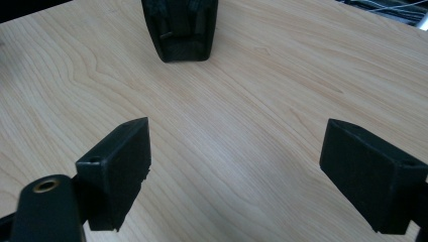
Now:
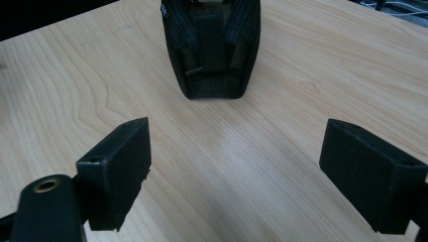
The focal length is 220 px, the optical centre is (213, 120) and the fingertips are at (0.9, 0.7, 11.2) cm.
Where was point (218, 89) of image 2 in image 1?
[187, 53]
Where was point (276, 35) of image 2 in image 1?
[236, 15]
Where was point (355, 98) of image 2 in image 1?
[297, 57]
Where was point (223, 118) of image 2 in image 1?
[192, 74]
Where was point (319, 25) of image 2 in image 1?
[273, 7]
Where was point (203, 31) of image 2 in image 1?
[170, 0]
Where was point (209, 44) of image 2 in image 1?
[175, 11]
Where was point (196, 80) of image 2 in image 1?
[169, 44]
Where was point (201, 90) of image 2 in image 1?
[174, 54]
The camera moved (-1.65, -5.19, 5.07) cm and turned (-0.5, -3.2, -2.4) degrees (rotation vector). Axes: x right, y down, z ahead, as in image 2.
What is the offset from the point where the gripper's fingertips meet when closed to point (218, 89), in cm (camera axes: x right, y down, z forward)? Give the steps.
Same point in image 1: (187, 53)
Lens distortion: small
Without the rotation = (187, 53) rotated by (0.5, 3.2, 2.4) degrees = (202, 50)
Disparity in y = 50 − 89 = -39 px
Pixels from centre = 50 − 120 = -70 px
Depth = (focal length × move down − pixels from centre × move ahead) ÷ disparity = (220 × (-5.19) − (-70) × 5.07) ÷ (-39) = (-1141.8 − (-354.9)) ÷ (-39) = -786.9 ÷ (-39) = 20.2 cm
Right of the camera = (x − centre x) × depth ÷ focal length = (218 − 213) × 20.2 ÷ 220 = 0.5 cm
Down from the camera = (y − centre y) × depth ÷ focal length = (89 − 120) × 20.2 ÷ 220 = -2.8 cm
Offset = (right, down, depth) − fingertips = (0.5, -2.8, 20.2) − (0.9, 0.7, 11.2) = (-0.4, -3.5, 9.0) cm
Between the fingers? no
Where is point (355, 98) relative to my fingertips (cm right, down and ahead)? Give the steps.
Same point in image 1: (297, 57)
Lens distortion: small
Without the rotation = (297, 57) rotated by (0.5, 3.2, 2.4) degrees = (314, 57)
Disparity in x = 314 − 355 = -41 px
Pixels from centre = 314 − 213 = 101 px
Depth = (focal length × move right − pixels from centre × move ahead) ÷ disparity = (220 × (-1.65) − 101 × 5.07) ÷ (-41) = (-363 − 512.07) ÷ (-41) = -875.07 ÷ (-41) = 21.3 cm
Right of the camera ≈ 13.9 cm
Down from the camera ≈ -2.2 cm
Offset = (right, down, depth) − fingertips = (13.9, -2.2, 21.3) − (0.9, 0.7, 11.2) = (13.0, -2.9, 10.1) cm
Between the fingers? no
